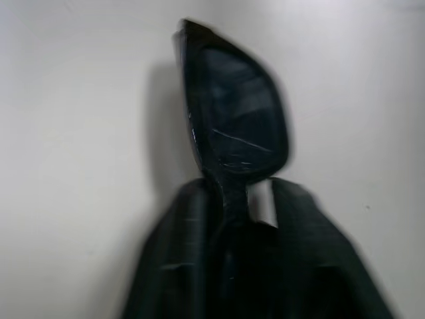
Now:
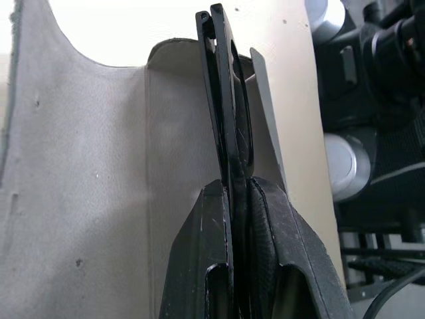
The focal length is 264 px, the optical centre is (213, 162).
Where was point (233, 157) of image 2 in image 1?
moved
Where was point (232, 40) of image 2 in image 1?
moved
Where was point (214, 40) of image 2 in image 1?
moved
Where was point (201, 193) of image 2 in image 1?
on the gripper
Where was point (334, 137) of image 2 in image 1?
out of view
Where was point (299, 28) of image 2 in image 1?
out of view
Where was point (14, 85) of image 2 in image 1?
out of view
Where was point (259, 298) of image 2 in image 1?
on the gripper
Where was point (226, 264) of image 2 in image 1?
on the gripper
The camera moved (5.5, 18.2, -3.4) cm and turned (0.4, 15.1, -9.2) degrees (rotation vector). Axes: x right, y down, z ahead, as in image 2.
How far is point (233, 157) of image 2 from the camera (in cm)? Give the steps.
In image 1: it moved, so can't triangulate
Depth ≈ 8.4 cm
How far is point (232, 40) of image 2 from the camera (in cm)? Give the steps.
In image 1: it moved, so can't triangulate
Depth ≈ 9.9 cm
